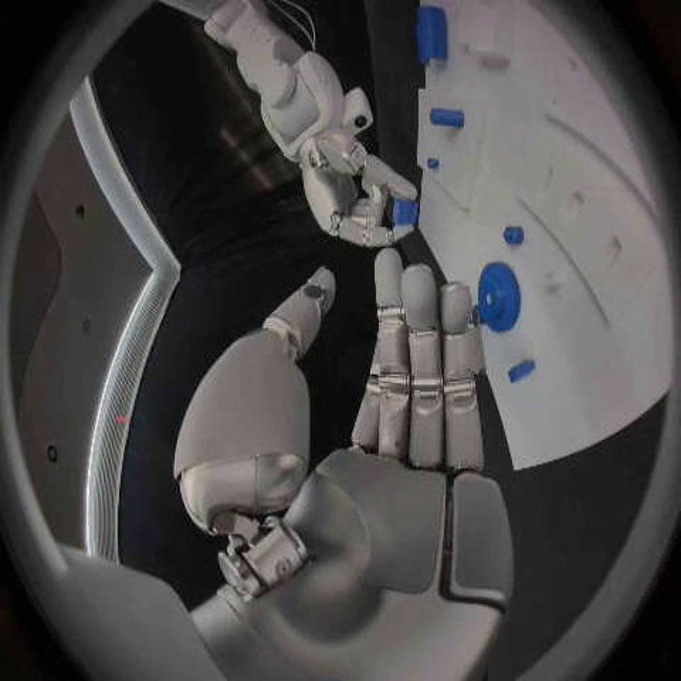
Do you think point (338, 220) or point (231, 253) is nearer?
point (338, 220)

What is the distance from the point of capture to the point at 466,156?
156 mm

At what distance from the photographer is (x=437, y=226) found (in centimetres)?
28.9

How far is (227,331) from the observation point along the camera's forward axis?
1.01 meters

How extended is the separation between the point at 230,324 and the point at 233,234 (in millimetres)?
826

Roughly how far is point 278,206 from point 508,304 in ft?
5.09

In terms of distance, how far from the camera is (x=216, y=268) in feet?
4.48

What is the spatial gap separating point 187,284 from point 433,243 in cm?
196.8

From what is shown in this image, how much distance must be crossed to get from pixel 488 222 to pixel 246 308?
3.799ft

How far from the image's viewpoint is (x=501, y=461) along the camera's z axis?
0.624ft

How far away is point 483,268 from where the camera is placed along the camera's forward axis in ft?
0.64

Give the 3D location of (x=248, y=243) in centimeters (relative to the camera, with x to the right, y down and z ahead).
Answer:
(-78.1, -65.5, 139.6)

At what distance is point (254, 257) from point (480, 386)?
1.45m

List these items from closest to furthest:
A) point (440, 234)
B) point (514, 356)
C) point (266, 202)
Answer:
point (514, 356) < point (440, 234) < point (266, 202)

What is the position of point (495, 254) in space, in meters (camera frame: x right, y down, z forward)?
(0.168, -0.077, 0.165)

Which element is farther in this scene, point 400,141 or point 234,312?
point 234,312

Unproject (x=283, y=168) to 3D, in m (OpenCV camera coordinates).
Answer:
(-0.418, -0.963, 1.082)

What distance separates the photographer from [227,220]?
1.33 metres

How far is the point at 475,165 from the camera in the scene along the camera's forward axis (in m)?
0.15

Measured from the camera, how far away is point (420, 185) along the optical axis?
1.004 feet

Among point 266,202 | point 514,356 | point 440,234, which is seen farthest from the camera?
point 266,202

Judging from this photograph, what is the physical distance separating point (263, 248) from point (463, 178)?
1.40m

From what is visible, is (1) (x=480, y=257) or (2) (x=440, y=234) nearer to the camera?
(1) (x=480, y=257)
